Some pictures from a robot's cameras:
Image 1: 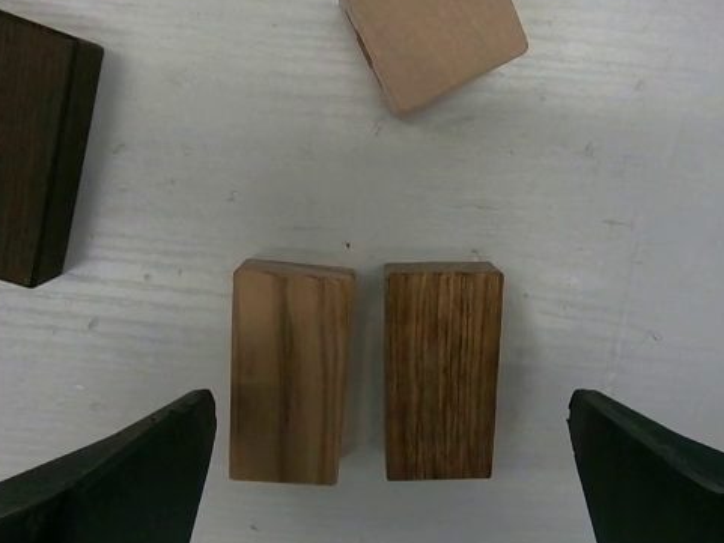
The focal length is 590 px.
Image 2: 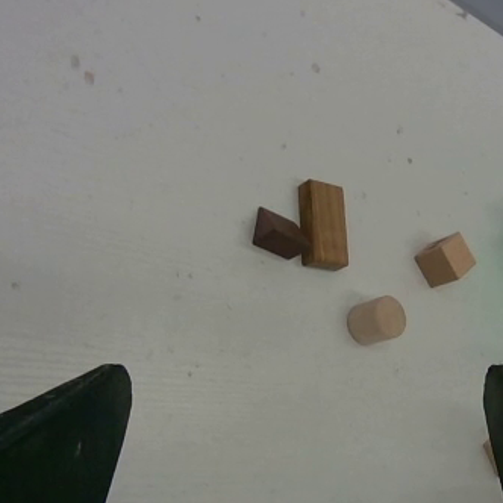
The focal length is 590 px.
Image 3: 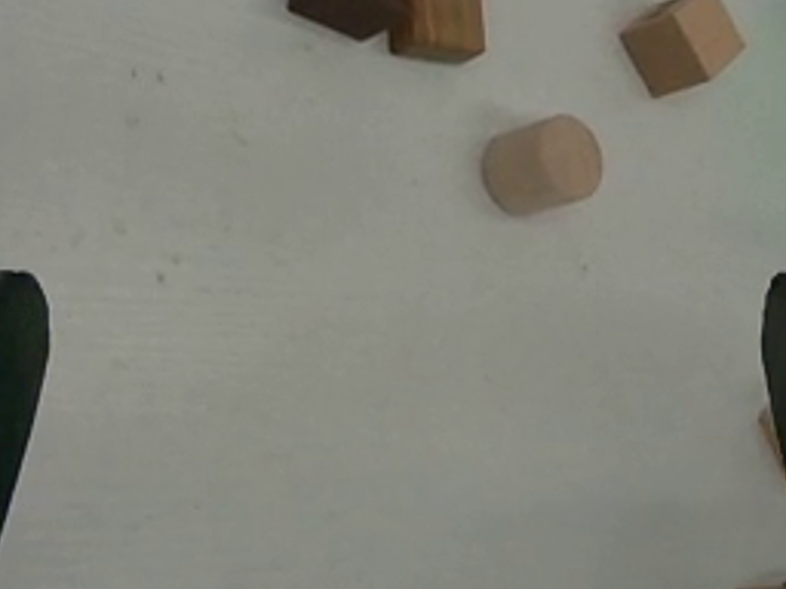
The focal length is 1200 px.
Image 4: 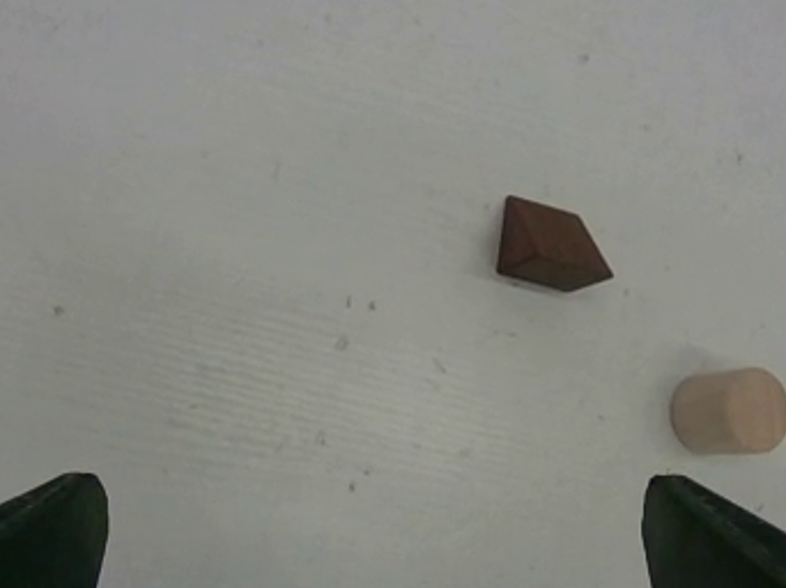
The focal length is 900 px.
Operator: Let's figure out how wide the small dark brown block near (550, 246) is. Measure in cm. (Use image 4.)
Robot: 2.5
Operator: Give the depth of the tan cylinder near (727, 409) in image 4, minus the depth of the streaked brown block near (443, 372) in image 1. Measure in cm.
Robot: 14.9
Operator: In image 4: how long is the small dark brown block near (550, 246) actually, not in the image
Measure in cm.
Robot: 3.7
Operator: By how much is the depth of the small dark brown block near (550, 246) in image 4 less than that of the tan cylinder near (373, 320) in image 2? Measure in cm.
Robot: 10.1
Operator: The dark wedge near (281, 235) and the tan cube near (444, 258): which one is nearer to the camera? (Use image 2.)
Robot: dark wedge
